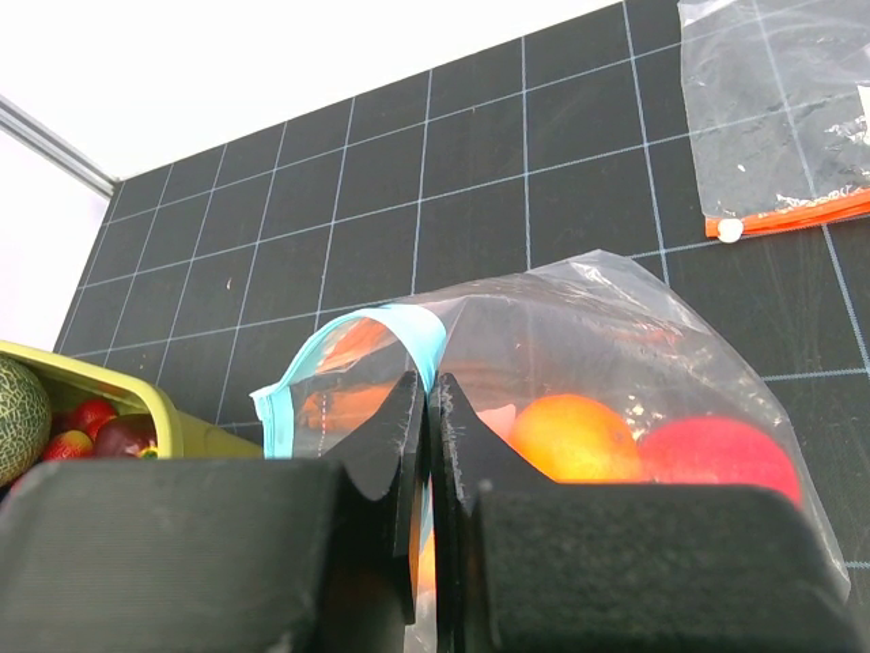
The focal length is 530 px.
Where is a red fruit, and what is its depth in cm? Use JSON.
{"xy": [91, 411], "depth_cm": 48.0}
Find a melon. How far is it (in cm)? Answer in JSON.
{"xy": [25, 408], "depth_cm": 43.4}
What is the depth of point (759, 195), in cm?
38.6
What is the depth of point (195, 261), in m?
0.647
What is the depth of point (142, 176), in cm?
79.3
